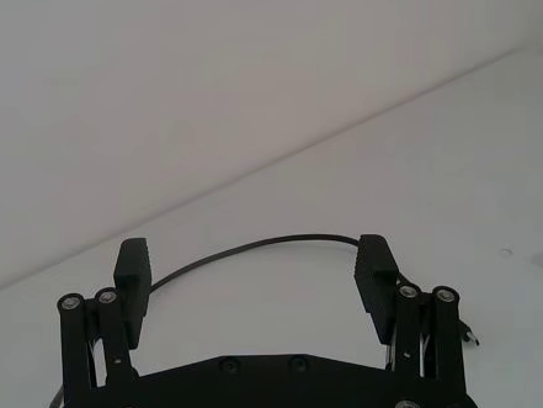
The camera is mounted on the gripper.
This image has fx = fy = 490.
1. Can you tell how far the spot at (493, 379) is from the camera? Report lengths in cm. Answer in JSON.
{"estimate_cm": 27.1}
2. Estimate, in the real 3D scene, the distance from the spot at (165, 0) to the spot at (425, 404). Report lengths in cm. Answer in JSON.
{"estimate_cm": 41.3}
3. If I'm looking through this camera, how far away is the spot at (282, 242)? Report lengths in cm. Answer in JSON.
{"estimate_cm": 42.2}
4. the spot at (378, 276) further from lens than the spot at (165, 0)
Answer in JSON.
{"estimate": false}
